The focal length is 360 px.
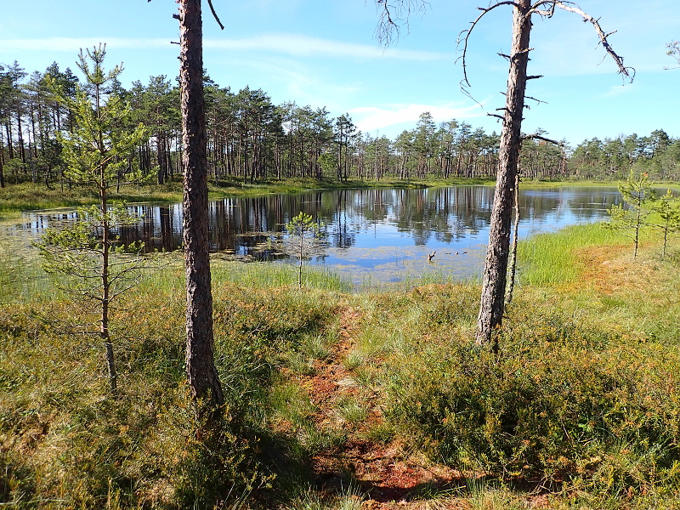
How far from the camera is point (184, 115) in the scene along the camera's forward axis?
3984mm

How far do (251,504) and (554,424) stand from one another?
3.48 metres

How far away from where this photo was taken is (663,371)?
4629mm

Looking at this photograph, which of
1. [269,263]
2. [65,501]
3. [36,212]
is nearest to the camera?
[65,501]

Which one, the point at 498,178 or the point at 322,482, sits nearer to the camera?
the point at 322,482

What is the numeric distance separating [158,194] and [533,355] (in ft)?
152

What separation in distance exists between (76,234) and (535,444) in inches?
241

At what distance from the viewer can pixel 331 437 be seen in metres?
4.85

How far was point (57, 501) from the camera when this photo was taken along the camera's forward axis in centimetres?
306

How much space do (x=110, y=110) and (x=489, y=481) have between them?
6.31 meters

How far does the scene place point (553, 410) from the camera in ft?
14.5

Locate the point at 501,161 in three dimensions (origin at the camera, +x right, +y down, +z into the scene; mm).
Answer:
(2561, -1472, 5746)

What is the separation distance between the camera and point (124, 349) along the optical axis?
602 cm

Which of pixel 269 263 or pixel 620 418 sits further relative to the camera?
pixel 269 263

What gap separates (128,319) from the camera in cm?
718

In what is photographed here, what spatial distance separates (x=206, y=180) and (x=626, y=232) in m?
27.1

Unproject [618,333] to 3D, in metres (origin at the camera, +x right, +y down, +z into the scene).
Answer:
(5.16, 1.46, 6.73)

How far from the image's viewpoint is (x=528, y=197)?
186 feet

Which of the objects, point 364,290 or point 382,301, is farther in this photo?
point 364,290

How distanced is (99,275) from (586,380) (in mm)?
6614

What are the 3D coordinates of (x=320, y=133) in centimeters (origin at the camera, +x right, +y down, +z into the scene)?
(-389, -2465, 7394)

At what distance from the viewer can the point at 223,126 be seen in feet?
206

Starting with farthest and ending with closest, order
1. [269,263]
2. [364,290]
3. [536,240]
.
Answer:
1. [536,240]
2. [269,263]
3. [364,290]
